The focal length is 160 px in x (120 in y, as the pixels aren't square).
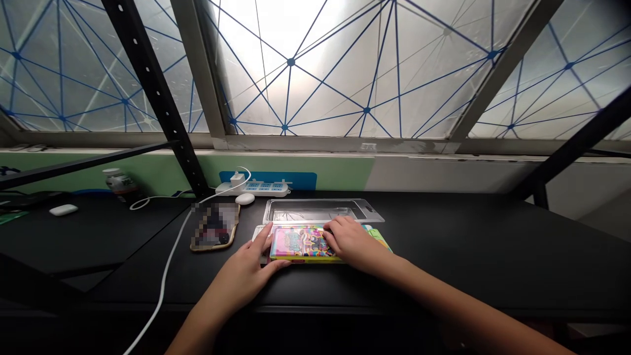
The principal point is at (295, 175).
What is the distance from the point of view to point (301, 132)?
1.759 feet

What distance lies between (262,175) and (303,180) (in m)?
0.151

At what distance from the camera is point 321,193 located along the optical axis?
599mm

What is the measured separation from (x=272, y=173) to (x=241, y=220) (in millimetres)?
230

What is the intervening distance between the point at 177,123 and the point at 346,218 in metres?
0.540

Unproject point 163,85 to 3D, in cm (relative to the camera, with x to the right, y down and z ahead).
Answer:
(-31.1, -28.2, 36.7)

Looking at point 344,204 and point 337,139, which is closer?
point 344,204

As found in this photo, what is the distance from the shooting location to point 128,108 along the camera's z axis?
523 mm

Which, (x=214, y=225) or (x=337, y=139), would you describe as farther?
(x=214, y=225)

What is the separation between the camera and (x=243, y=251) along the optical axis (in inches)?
10.14

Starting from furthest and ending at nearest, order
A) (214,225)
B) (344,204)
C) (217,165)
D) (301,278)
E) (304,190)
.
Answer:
(214,225) → (304,190) → (217,165) → (344,204) → (301,278)

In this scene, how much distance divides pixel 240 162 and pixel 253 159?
49 mm

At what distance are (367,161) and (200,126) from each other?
2.037 ft

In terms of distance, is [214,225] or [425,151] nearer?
[425,151]

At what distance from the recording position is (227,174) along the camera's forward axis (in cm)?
57.1

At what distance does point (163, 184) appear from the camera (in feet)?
1.970

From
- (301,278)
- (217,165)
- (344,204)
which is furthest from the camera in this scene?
(217,165)

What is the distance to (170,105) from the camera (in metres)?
0.394

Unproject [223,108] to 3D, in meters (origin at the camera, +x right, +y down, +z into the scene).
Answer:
(-0.225, -0.283, 0.492)

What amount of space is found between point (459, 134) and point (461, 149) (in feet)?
0.274

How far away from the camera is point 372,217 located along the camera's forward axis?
1.255ft

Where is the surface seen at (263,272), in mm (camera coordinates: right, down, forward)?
(-49, 203, 246)

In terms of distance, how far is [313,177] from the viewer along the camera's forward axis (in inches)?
22.10
